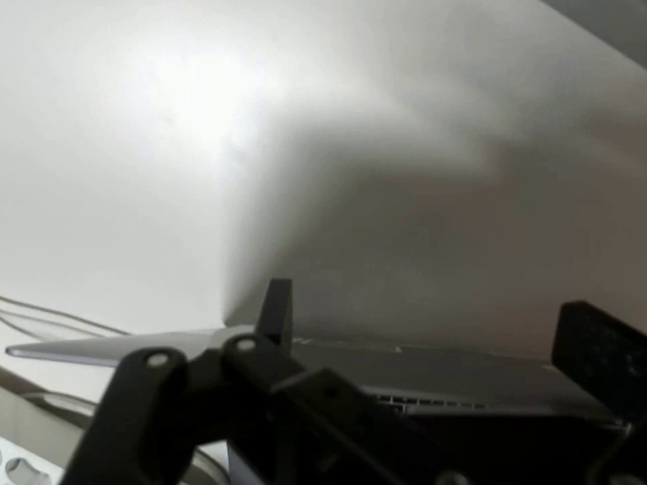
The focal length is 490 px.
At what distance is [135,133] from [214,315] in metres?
0.135

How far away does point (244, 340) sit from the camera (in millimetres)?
116

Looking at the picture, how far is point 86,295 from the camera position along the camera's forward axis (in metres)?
0.368

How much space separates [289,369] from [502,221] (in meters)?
0.228

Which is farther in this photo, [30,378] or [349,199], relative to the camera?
[30,378]

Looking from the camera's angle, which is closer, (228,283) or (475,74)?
(475,74)

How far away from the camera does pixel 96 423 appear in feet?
0.293

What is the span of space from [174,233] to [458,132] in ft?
0.635

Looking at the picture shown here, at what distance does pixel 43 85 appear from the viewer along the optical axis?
0.305 meters

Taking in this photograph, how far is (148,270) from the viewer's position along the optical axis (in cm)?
35.0

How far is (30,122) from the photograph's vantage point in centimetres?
31.7

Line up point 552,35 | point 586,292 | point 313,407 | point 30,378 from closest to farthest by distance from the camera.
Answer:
point 313,407
point 552,35
point 586,292
point 30,378

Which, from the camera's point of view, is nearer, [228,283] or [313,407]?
[313,407]

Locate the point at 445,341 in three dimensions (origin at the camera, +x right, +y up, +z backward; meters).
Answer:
(0.084, -0.068, -0.337)

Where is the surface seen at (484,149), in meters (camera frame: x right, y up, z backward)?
(0.092, 0.054, -0.282)

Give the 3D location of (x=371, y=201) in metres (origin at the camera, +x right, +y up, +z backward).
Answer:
(0.030, 0.026, -0.304)

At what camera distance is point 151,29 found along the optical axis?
0.283m

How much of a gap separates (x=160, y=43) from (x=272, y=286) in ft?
0.666

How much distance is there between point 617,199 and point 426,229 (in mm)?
110

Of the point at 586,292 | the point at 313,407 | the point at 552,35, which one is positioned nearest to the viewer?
the point at 313,407

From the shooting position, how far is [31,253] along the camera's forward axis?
0.359 m

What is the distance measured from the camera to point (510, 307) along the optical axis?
12.56 inches

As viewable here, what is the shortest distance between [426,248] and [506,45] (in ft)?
0.406
